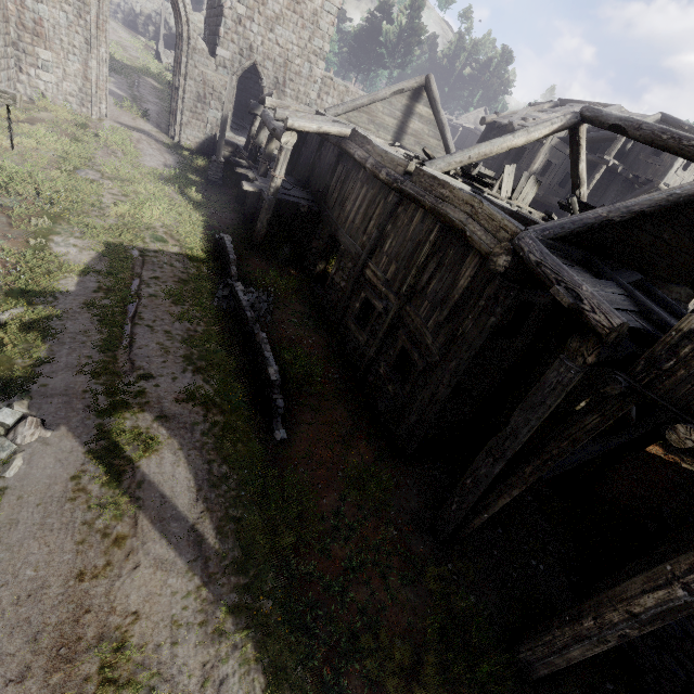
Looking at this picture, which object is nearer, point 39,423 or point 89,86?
point 39,423

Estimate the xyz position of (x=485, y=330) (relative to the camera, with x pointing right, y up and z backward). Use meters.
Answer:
(2.88, 0.35, -7.22)

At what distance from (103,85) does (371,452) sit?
74.4 ft

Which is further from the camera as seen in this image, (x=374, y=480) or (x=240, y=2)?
(x=240, y=2)

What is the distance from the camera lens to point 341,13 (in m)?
55.3

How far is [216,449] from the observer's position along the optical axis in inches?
280

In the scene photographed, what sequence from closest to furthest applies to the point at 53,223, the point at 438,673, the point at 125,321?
the point at 438,673 < the point at 125,321 < the point at 53,223

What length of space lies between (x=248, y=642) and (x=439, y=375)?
5.83m

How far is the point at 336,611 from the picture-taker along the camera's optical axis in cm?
589

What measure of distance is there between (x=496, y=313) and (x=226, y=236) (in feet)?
33.1

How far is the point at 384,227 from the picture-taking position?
410 inches

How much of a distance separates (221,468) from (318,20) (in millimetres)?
24674

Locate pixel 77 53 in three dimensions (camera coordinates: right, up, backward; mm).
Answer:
(-13007, 14159, -16750)

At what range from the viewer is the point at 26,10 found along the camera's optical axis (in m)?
15.1

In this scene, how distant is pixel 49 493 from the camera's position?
5.44 metres

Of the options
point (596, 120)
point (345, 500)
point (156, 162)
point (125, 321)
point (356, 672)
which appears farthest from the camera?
point (156, 162)

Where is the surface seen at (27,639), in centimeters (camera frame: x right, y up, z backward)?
(-393, -360, -427)

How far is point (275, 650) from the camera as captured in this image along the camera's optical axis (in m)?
5.15

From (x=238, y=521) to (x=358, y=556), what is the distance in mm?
2440

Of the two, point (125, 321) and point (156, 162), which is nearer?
point (125, 321)

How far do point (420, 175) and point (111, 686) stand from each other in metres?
11.3

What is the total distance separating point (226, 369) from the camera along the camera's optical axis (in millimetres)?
8969

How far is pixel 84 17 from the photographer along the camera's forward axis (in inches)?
637
